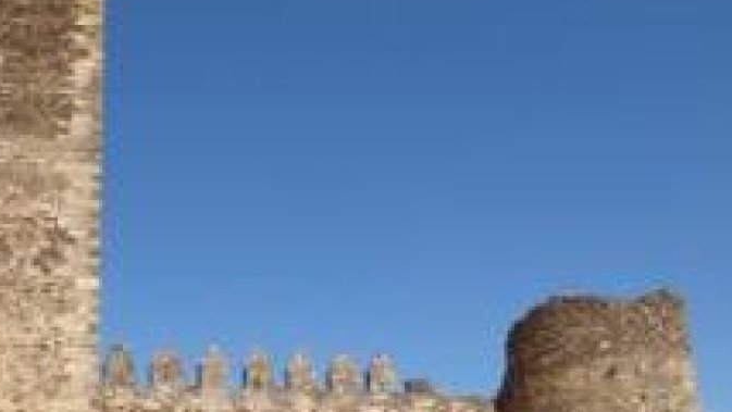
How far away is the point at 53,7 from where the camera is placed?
16783mm

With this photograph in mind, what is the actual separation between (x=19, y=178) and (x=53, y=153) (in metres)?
0.48

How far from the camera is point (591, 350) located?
18123 millimetres

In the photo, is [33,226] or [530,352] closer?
[33,226]

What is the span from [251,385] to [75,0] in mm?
5020

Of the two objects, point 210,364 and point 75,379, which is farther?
point 210,364

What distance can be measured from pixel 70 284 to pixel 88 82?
2340 mm

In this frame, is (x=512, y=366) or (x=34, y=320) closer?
(x=34, y=320)

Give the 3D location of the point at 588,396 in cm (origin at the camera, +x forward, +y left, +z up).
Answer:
(1795, -257, -220)

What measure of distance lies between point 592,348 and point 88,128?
640cm

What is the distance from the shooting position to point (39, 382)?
15228 millimetres

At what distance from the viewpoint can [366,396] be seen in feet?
61.5

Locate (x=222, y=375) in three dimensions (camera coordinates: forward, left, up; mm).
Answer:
(18212, 1712, -2028)

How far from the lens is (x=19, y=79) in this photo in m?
16.3

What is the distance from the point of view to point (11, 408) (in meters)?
15.0

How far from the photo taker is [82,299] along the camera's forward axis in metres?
15.7

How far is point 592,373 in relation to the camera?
59.2 feet

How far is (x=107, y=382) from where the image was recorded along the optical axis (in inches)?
693

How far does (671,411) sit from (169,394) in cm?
578

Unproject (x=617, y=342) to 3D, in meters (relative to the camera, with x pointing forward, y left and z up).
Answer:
(18.08, -2.92, -1.60)

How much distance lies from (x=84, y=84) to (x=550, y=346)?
20.9 feet
